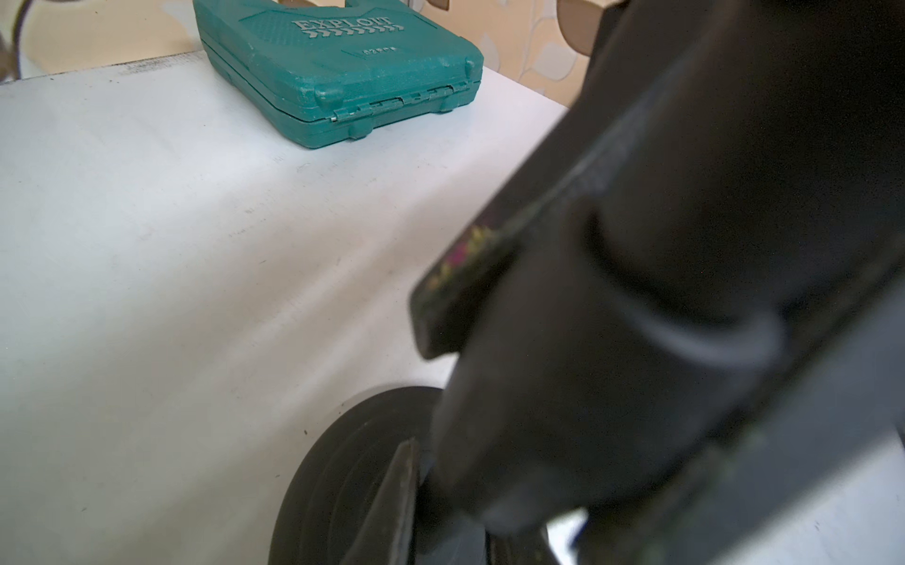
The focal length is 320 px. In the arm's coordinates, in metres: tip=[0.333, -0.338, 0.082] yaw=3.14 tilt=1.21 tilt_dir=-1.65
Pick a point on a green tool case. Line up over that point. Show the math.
Green tool case: at (337, 71)
Spot straight below the gripper: (421, 503)
Gap right in the picture ~ -0.096 m
Gap up in the picture ~ 0.273 m
Picture right, in the arm's axes = (cos(yaw), sin(yaw)) = (cos(3.14), sin(3.14)) = (-1.000, 0.002)
Picture up, in the arm's axes = (-sin(yaw), cos(yaw)) = (-0.002, -1.000)
Move = gap right * picture right + gap up * picture up = -0.096 * (-1.000, 0.002) + 0.273 * (-0.002, -1.000) = (0.095, -0.273) m
Target = tip + move = (0.333, -0.338) + (0.095, -0.273) = (0.428, -0.611) m
Distance to move = sqrt(0.095**2 + (-0.273)**2) = 0.289 m
Lined up to begin with (within 0.02 m)? 0.289 >= 0.02, so no
